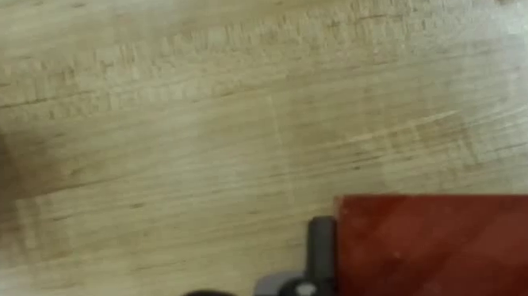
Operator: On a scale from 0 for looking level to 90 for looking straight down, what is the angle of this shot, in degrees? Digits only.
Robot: 84
